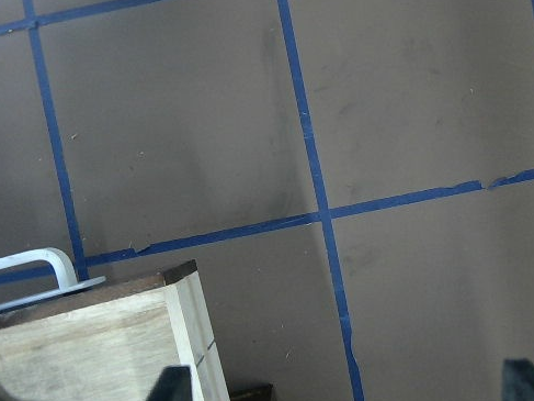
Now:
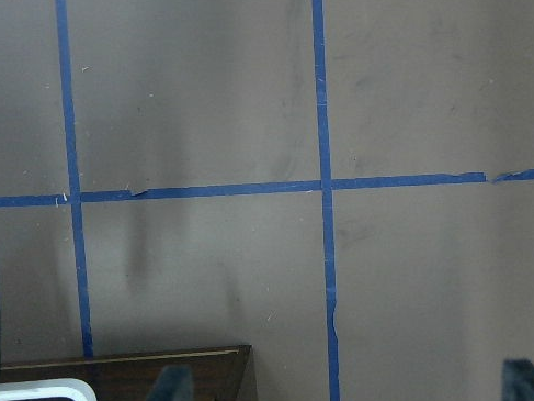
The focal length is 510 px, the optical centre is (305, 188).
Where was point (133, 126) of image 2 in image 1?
[128, 185]
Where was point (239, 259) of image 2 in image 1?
[249, 301]
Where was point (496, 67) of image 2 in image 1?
[474, 76]
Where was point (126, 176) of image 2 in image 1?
[128, 234]
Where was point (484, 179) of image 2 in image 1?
[480, 187]
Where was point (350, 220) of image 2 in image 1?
[353, 246]
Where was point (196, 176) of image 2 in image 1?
[196, 225]
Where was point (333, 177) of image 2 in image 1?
[331, 206]
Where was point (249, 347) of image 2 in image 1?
[271, 387]
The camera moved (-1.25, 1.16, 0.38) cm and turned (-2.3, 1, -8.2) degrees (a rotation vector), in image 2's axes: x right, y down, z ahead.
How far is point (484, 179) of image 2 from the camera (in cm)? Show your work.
In image 1: (480, 187)
Lens distortion: small
Without the rotation = (480, 187) rotated by (2.3, -1, 8.2) degrees = (470, 191)
Parallax in x = 470 − 484 = -14 px
Pixels from centre = 470 − 305 = 165 px
Depth = (focal length × move right − pixels from centre × move ahead) ÷ parallax = (510 × (-1.25) − 165 × 0.38) ÷ (-14) = (-637.5 − 62.7) ÷ (-14) = -700.2 ÷ (-14) = 50.0 cm
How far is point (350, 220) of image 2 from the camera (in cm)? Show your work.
In image 1: (353, 246)
Lens distortion: small
Without the rotation = (353, 246) rotated by (2.3, -1, 8.2) degrees = (337, 231)
Parallax in x = 337 − 350 = -13 px
Pixels from centre = 337 − 305 = 32 px
Depth = (focal length × move right − pixels from centre × move ahead) ÷ parallax = (510 × (-1.25) − 32 × 0.38) ÷ (-13) = (-637.5 − 12.16) ÷ (-13) = -649.66 ÷ (-13) = 50.0 cm
